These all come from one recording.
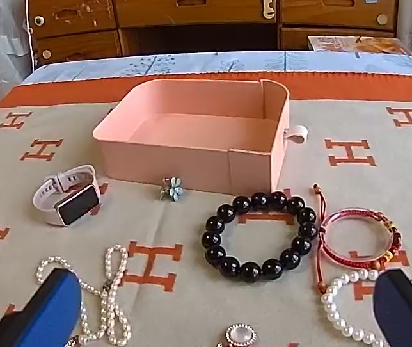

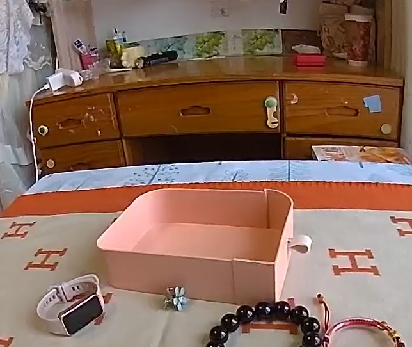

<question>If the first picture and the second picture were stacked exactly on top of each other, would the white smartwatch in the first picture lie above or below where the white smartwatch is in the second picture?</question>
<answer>above</answer>
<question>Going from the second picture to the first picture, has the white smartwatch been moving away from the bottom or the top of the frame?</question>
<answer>the bottom</answer>
